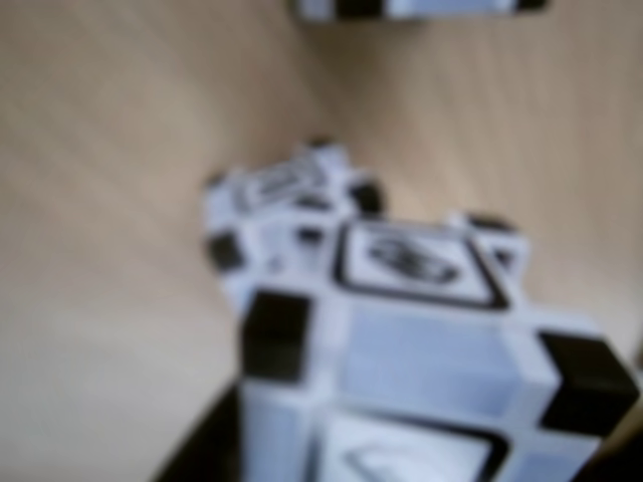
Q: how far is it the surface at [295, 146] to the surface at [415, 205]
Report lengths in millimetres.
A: 71 millimeters
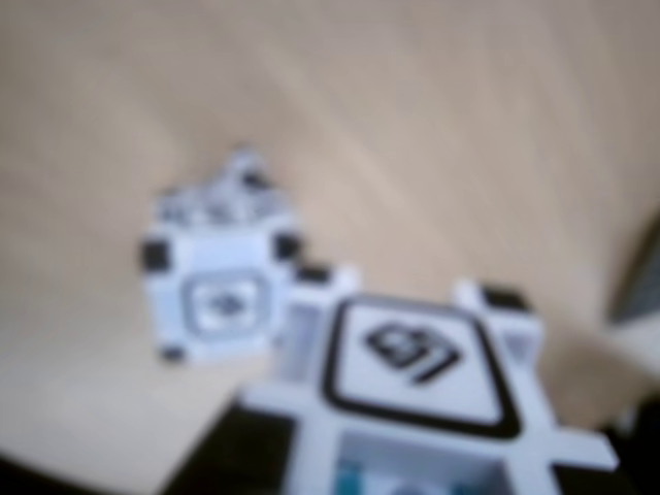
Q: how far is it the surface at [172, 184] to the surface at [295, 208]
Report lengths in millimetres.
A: 114 millimeters
